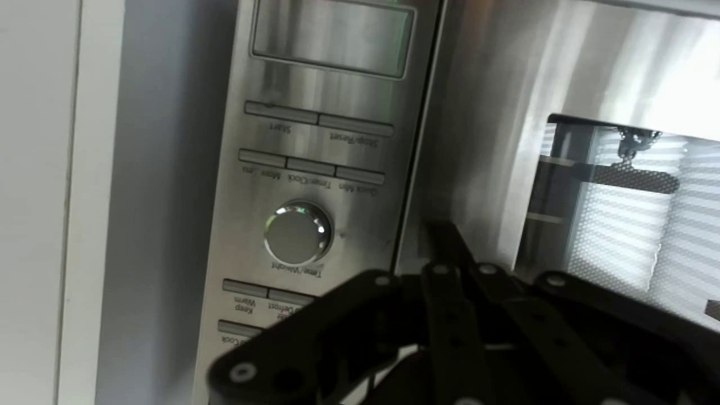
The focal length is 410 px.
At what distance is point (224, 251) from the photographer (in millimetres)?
197

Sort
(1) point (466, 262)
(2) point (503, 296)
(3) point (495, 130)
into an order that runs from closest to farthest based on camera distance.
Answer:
(2) point (503, 296), (1) point (466, 262), (3) point (495, 130)

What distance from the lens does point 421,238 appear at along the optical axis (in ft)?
0.62

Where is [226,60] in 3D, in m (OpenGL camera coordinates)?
(-0.086, 0.092, -0.264)

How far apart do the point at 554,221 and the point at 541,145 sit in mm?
41

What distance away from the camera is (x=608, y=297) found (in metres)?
0.11

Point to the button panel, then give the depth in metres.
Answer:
(304,141), 0.187 metres

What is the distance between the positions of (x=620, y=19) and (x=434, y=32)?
0.07m

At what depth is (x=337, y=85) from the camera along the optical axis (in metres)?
0.18

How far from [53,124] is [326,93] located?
0.12 m

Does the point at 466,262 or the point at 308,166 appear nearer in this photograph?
the point at 466,262

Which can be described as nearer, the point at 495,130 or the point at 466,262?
the point at 466,262

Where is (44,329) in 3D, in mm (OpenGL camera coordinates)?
(-153, -61, -199)

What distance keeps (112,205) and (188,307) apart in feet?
0.38

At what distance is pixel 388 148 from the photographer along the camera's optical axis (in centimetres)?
18.5

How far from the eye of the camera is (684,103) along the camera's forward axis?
0.555 feet

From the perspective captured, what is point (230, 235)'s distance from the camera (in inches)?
7.69

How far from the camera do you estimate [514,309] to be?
3.92 inches
